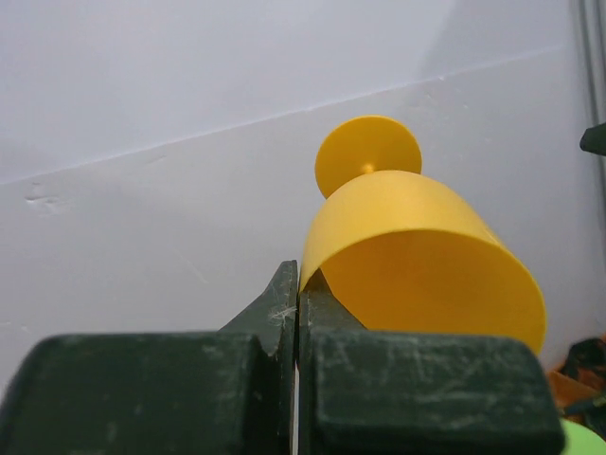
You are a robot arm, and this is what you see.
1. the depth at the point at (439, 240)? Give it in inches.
6.4 in
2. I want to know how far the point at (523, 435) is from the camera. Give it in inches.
1.1 in
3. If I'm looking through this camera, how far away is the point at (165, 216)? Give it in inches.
16.9 in
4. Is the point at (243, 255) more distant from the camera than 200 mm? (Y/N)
Y
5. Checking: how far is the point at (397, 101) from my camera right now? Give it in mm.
517 mm
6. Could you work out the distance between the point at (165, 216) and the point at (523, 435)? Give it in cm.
43.9 cm
